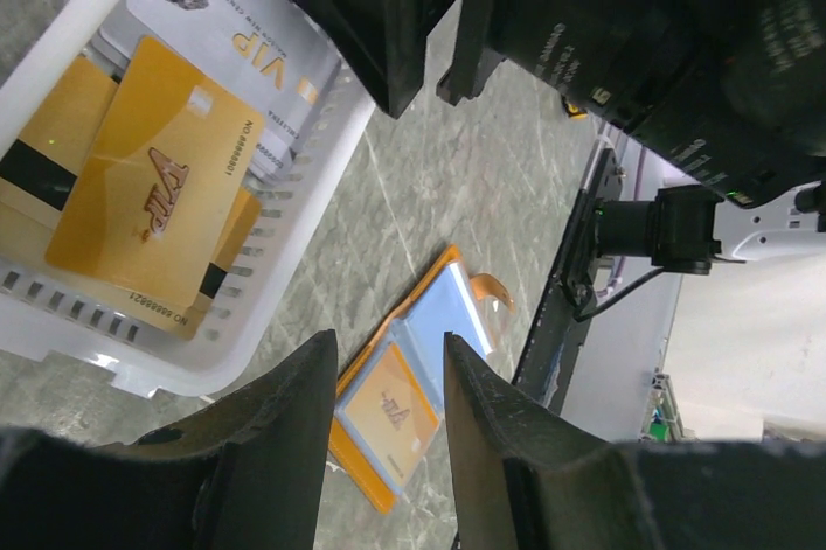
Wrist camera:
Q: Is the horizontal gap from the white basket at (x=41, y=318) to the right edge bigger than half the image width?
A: yes
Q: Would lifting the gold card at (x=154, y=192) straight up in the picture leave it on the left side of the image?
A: yes
